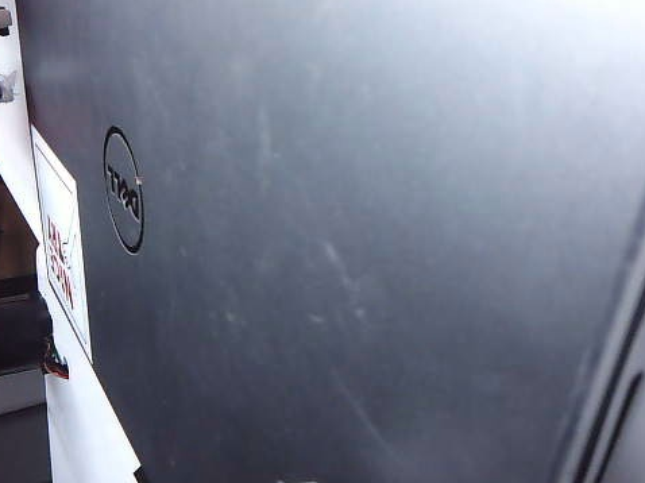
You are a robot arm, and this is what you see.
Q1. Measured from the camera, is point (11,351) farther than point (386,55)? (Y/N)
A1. Y

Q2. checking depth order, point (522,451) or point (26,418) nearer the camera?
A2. Point (522,451)

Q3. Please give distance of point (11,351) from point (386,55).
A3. 18.6 inches

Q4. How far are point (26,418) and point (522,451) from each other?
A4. 51.6 inches

